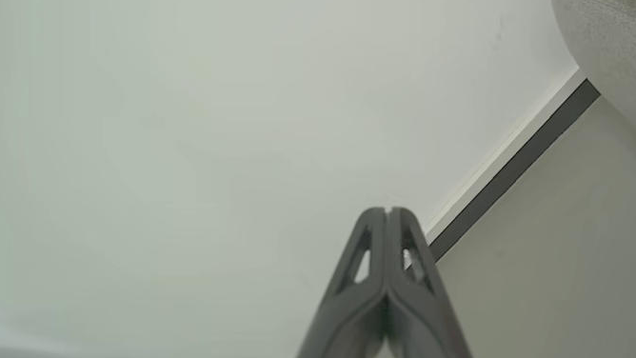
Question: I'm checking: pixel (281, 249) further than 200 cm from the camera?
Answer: No

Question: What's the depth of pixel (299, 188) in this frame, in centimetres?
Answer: Looks like 79.1 cm.

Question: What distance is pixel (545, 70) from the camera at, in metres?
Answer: Maybe 0.673 m.

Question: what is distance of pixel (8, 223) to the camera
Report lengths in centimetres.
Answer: It's roughly 83.5 cm from the lens.

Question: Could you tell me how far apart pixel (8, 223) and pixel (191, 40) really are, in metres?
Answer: Around 0.457 m.

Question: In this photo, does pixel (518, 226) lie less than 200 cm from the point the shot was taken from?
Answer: Yes

